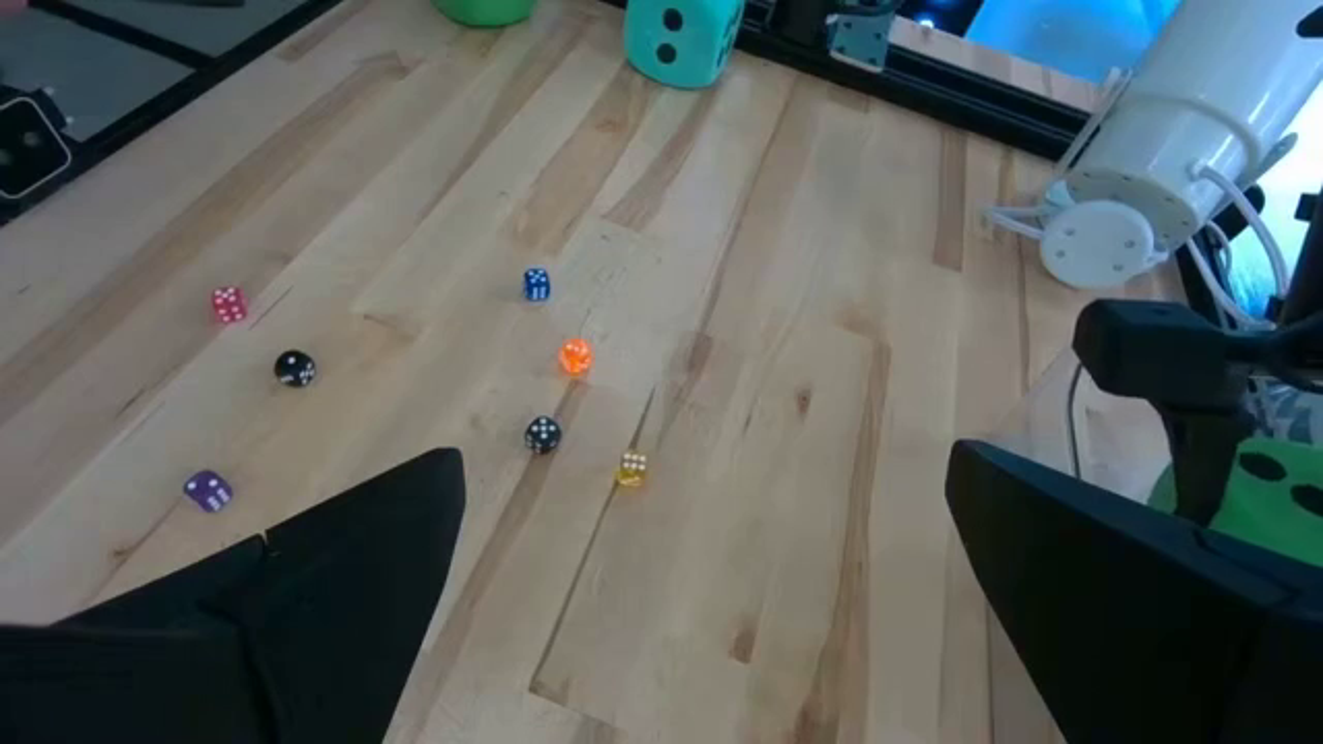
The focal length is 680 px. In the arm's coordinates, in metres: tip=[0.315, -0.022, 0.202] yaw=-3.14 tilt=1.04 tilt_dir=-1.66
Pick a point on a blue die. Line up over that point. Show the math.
Blue die: pixel (534, 277)
Spot straight below the gripper: (603, 735)
Error right in the image ~ -0.056 m
Error up in the image ~ 0.234 m
Image right, in the arm's axes = (cos(yaw), sin(yaw)) = (cos(-3.14), sin(-3.14)) = (-1.000, -0.002)
Image up, in the arm's axes = (-sin(yaw), cos(yaw)) = (0.002, -1.000)
Move = error right * image right + error up * image up = -0.056 * (-1.000, -0.002) + 0.234 * (0.002, -1.000) = (0.056, -0.234) m
Goal = tip + move = (0.315, -0.022) + (0.056, -0.234) = (0.371, -0.256) m
Distance to move = sqrt(0.056**2 + (-0.234)**2) = 0.241 m
Lined up to begin with (within 0.02 m)? 0.241 >= 0.02, so no
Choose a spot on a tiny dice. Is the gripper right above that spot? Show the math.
Tiny dice: pixel (228, 298)
Spot straight below the gripper: (603, 735)
Error right in the image ~ -0.209 m
Error up in the image ~ 0.192 m
Image right, in the arm's axes = (cos(yaw), sin(yaw)) = (cos(-3.14), sin(-3.14)) = (-1.000, -0.002)
Image up, in the arm's axes = (-sin(yaw), cos(yaw)) = (0.002, -1.000)
Move = error right * image right + error up * image up = -0.209 * (-1.000, -0.002) + 0.192 * (0.002, -1.000) = (0.209, -0.192) m
Goal = tip + move = (0.315, -0.022) + (0.209, -0.192) = (0.524, -0.214) m
Distance to move = sqrt(0.209**2 + (-0.192)**2) = 0.284 m
Lined up (within 0.02 m)? 0.284 >= 0.02, so no
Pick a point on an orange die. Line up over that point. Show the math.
Orange die: pixel (575, 352)
Spot straight below the gripper: (603, 735)
Error right in the image ~ -0.027 m
Error up in the image ~ 0.185 m
Image right, in the arm's axes = (cos(yaw), sin(yaw)) = (cos(-3.14), sin(-3.14)) = (-1.000, -0.002)
Image up, in the arm's axes = (-sin(yaw), cos(yaw)) = (0.002, -1.000)
Move = error right * image right + error up * image up = -0.027 * (-1.000, -0.002) + 0.185 * (0.002, -1.000) = (0.027, -0.185) m
Goal = tip + move = (0.315, -0.022) + (0.027, -0.185) = (0.342, -0.207) m
Distance to move = sqrt(0.027**2 + (-0.185)**2) = 0.187 m
Lined up to begin with (within 0.02 m)? 0.187 >= 0.02, so no
